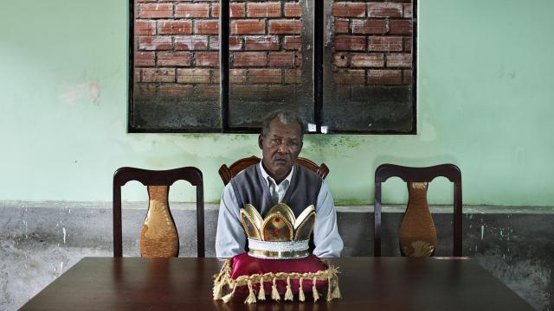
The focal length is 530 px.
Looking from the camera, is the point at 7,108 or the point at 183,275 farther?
the point at 7,108

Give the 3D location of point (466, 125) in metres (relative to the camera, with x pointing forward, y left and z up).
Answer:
(2.97, -1.06, 0.17)

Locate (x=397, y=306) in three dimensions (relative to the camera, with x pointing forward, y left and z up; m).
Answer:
(1.44, -0.33, -0.41)

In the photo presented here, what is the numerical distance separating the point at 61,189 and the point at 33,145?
298 mm

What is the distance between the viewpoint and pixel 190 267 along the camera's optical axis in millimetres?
1844

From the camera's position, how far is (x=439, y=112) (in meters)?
2.96

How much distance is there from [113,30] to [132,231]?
1.13 metres

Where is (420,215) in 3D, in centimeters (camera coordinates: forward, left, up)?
(240, -65, -27)

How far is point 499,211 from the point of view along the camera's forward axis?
2895 millimetres

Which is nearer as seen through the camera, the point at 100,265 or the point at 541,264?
the point at 100,265

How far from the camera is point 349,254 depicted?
2908 mm

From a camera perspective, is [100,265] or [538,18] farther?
[538,18]

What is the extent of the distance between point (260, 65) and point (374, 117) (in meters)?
0.72

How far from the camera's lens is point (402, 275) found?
5.76 ft

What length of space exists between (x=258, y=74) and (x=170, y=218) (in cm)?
108

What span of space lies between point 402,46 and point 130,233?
1.85 metres

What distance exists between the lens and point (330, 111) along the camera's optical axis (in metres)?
3.01

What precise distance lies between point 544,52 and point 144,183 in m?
2.27

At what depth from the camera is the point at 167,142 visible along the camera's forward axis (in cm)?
300

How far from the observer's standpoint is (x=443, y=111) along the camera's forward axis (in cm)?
296

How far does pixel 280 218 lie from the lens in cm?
151
